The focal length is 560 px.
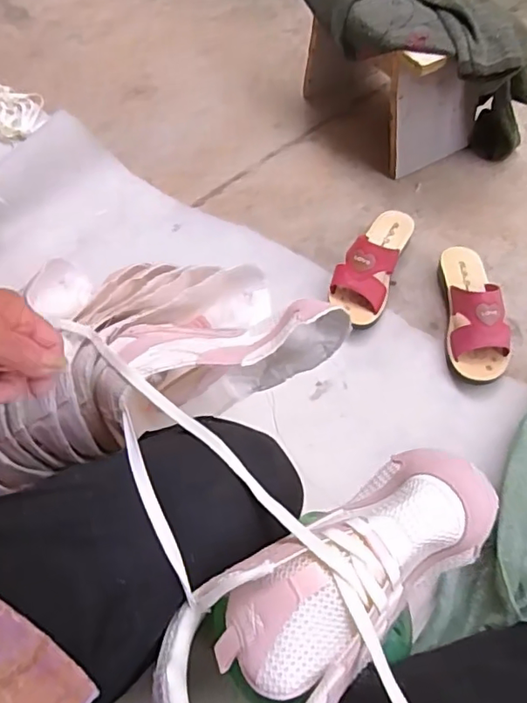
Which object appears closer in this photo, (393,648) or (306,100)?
(393,648)

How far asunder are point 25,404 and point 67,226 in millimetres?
548

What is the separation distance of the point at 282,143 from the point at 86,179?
367 millimetres

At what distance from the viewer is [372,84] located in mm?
1052

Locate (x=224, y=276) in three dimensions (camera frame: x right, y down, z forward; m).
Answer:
(-0.038, -0.073, 0.546)

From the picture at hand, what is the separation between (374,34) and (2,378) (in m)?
0.763

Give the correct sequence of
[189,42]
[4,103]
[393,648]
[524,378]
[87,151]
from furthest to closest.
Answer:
[189,42]
[4,103]
[87,151]
[524,378]
[393,648]

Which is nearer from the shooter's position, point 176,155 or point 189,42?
point 176,155

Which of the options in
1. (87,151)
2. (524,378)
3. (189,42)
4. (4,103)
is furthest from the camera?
(189,42)

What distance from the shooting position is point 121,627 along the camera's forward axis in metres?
0.328

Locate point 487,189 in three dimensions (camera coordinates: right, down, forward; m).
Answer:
(0.384, -0.278, 0.964)

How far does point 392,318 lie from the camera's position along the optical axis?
846 millimetres

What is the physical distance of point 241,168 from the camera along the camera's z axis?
3.404 feet

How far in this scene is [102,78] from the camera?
1.194 meters

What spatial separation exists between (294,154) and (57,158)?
432 mm

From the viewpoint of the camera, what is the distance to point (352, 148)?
1.028 metres

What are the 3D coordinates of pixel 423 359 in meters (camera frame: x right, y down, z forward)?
(0.231, 0.012, 0.811)

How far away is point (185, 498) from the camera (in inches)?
14.28

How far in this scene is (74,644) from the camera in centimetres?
31.5

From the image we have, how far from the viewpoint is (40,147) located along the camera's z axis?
1026mm

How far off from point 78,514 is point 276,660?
0.145 metres

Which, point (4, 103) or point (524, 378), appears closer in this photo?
point (524, 378)

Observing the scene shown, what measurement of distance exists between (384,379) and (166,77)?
841 millimetres
